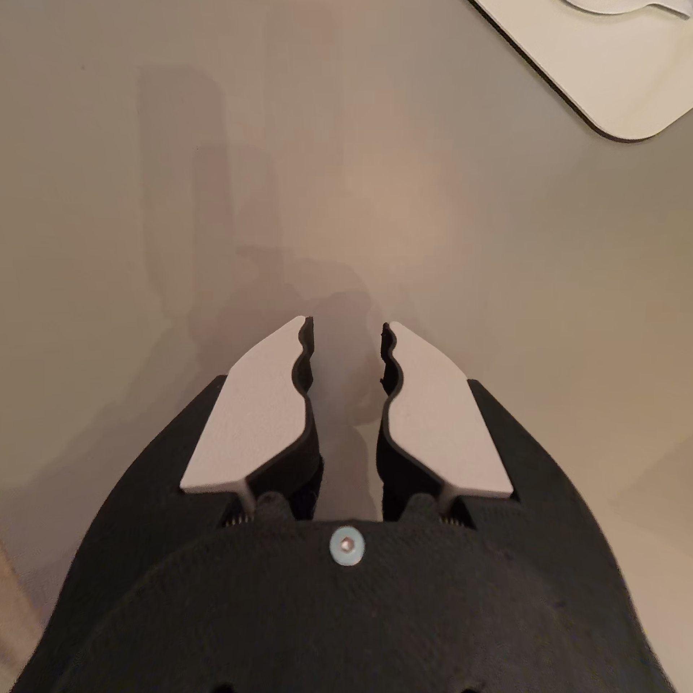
In this photo, of pixel (482, 454) and pixel (390, 104), the one closer to the camera is pixel (482, 454).
Between pixel (392, 15) and pixel (29, 323), the one lying at greater depth is pixel (392, 15).
Relative to the camera, pixel (0, 466) sits at a depth of 6.1 inches.
The distance from the camera to pixel (689, 82) is 7.3 inches.
The range from the camera to pixel (364, 390) is 6.4 inches.
